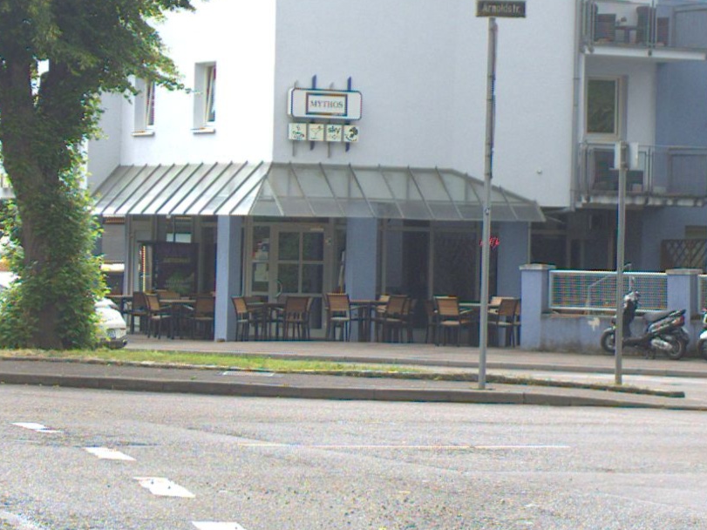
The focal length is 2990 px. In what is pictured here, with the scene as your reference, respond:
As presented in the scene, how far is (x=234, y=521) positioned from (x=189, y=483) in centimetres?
260

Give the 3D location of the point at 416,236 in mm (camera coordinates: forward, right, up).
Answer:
(65051, 1357, 620)

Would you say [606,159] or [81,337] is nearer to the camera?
[81,337]

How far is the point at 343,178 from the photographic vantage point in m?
56.2

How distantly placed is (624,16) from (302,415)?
103 feet

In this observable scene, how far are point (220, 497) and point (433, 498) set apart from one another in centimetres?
141

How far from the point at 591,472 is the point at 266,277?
35877 mm

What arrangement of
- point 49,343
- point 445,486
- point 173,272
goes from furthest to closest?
1. point 173,272
2. point 49,343
3. point 445,486

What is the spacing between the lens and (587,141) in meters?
57.9

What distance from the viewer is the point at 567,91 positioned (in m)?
57.9

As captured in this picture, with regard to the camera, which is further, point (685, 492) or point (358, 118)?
point (358, 118)

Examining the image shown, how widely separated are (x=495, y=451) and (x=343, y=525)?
24.5ft

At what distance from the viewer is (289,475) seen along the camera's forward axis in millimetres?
19918

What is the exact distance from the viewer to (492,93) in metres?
57.7

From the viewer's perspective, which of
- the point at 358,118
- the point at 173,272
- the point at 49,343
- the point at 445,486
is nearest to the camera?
the point at 445,486

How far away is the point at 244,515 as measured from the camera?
16616mm

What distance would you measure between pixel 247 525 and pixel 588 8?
42.6 metres

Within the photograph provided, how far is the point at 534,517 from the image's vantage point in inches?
689

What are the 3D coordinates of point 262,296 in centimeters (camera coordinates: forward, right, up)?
(5742, -175, -61)

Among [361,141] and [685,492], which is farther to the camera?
[361,141]

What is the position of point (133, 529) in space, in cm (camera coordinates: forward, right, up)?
(1563, -115, -138)

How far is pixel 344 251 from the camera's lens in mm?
64031

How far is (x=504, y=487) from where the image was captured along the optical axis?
19.6m
